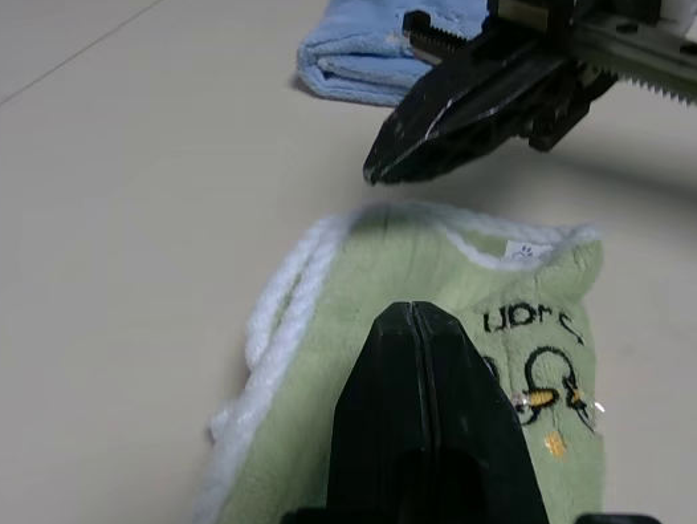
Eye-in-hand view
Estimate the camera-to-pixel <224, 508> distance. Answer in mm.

161 millimetres

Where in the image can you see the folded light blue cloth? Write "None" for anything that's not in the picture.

<374, 56>

